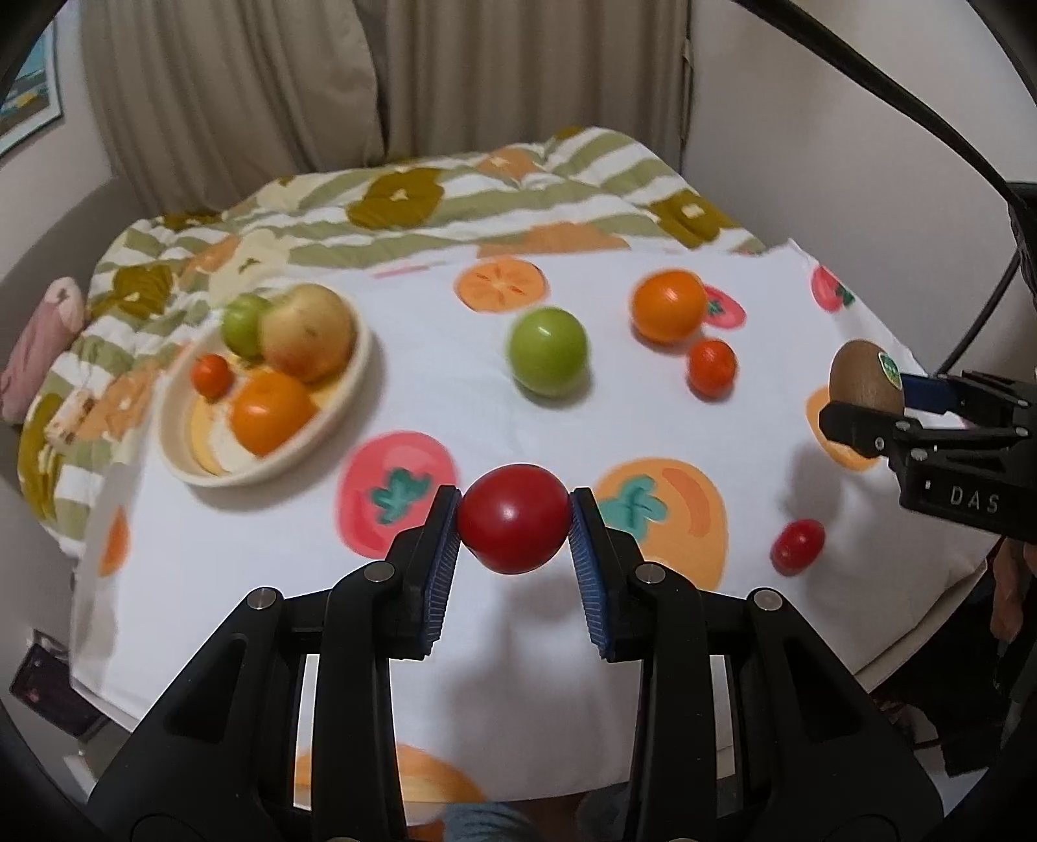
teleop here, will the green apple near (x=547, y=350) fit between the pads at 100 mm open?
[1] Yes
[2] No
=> 1
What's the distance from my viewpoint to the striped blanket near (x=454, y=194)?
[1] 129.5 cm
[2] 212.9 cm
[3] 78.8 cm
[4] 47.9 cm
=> 3
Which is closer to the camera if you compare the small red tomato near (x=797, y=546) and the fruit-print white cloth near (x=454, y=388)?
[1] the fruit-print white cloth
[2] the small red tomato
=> 2
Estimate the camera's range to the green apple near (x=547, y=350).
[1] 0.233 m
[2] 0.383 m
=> 1
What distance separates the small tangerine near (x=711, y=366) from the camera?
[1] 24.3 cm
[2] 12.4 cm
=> 1
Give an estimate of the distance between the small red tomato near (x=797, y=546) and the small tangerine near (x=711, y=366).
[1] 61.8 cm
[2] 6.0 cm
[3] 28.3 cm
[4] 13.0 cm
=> 4
